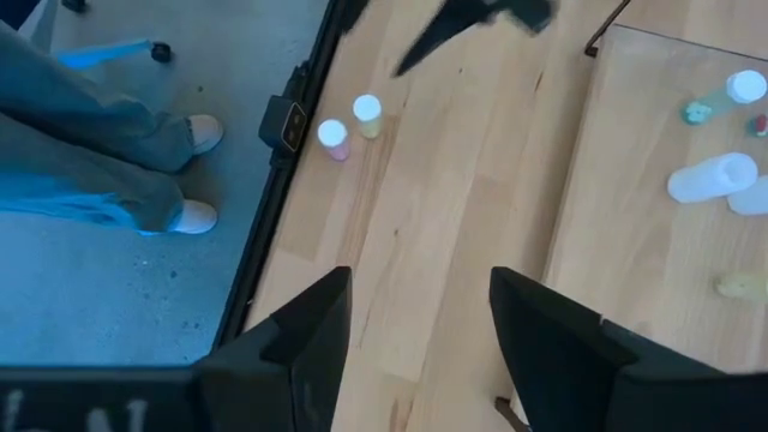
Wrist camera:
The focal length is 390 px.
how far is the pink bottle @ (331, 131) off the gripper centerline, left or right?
62 millimetres left
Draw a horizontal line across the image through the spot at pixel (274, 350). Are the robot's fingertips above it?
yes
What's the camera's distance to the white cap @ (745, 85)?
323 millimetres
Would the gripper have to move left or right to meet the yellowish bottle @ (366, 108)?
left
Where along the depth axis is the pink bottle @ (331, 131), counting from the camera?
378 millimetres
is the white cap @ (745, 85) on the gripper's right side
yes
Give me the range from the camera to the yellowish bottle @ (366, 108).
380 millimetres
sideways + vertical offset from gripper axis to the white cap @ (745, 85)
291 millimetres right, then 43 millimetres up
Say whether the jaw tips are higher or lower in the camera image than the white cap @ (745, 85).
lower
